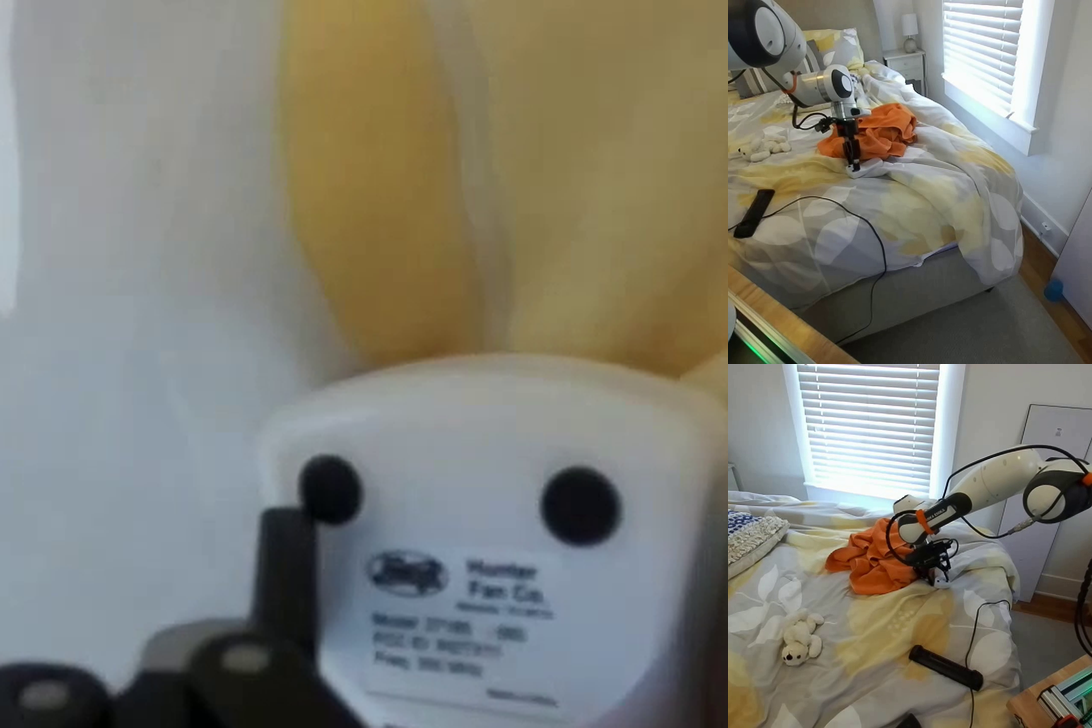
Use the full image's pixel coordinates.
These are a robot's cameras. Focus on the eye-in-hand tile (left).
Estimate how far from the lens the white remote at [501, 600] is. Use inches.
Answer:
Relative to the camera, the white remote at [501, 600] sits at a depth of 6.2 in.
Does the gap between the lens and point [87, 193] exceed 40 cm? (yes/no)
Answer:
No.
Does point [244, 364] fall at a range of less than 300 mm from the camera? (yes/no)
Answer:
Yes.
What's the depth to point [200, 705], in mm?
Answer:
Point [200, 705] appears at a camera distance of 114 mm.
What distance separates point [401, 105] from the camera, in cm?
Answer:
From the lens, point [401, 105] is about 17.3 cm away.
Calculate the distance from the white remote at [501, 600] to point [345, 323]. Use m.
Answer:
Taking depth into account, the white remote at [501, 600] and point [345, 323] are 0.048 m apart.
